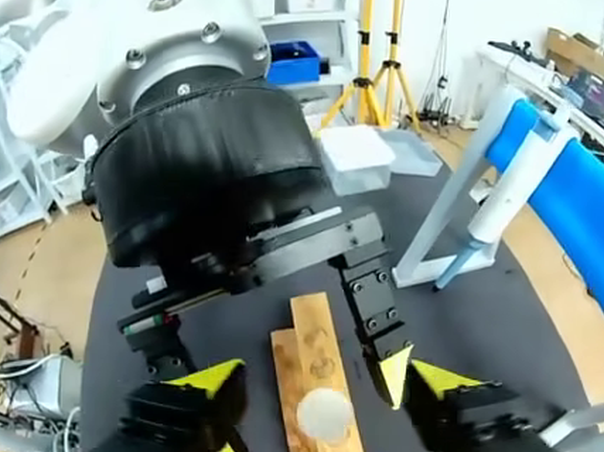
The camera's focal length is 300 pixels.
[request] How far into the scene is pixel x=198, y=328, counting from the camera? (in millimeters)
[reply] 360 mm
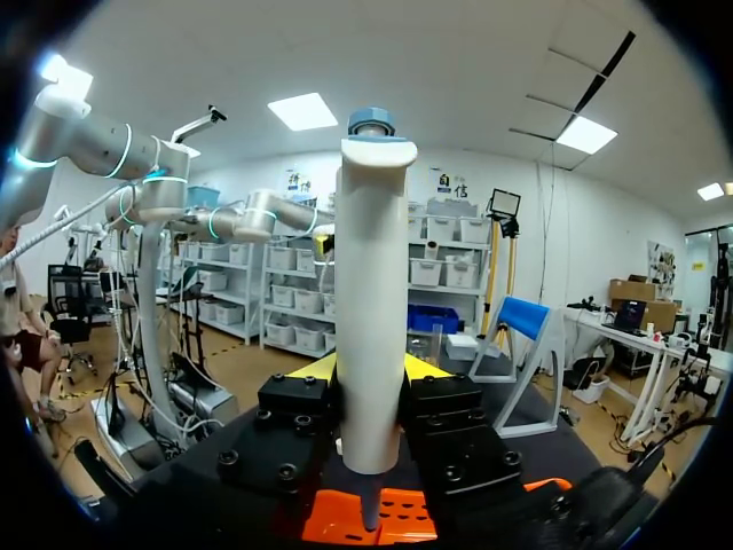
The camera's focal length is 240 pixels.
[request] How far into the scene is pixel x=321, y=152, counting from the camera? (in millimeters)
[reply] 3034 mm
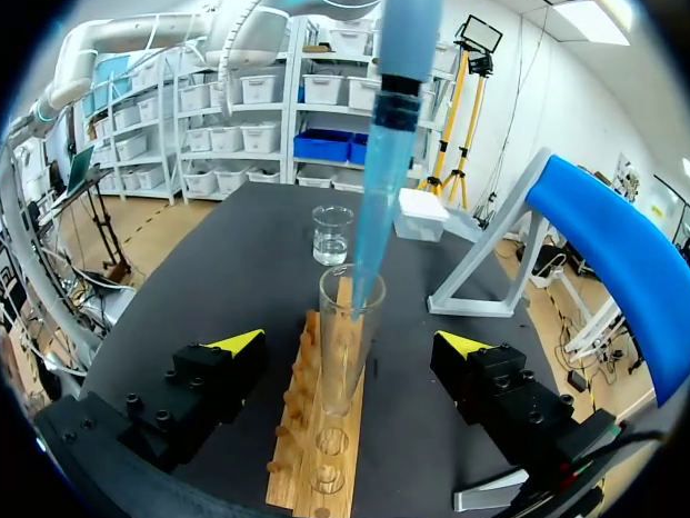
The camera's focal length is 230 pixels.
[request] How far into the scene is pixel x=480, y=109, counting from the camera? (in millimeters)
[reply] 1632 mm
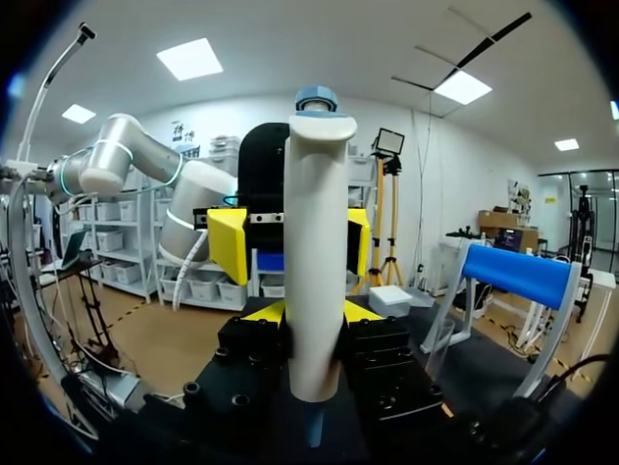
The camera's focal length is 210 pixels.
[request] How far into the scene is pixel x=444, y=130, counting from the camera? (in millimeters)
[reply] 2386 mm
